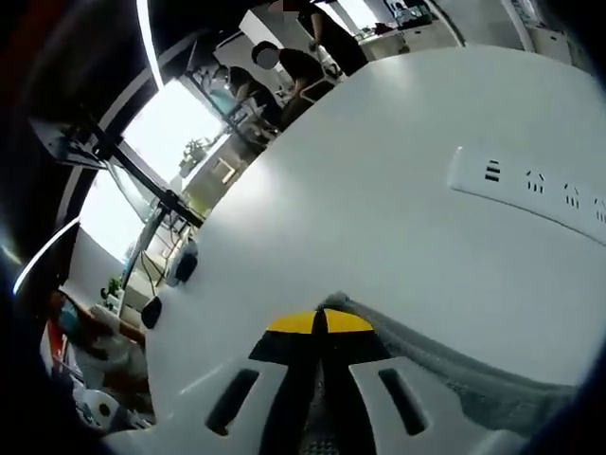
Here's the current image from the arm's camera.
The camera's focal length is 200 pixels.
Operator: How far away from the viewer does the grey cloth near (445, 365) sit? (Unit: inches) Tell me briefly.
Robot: Looks like 2.7 inches.
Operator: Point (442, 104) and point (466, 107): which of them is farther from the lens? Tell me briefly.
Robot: Point (442, 104) is further.
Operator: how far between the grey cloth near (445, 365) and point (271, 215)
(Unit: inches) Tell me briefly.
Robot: Around 9.8 inches, point to point.
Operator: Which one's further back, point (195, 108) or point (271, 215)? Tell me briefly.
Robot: Point (195, 108), I'd say.
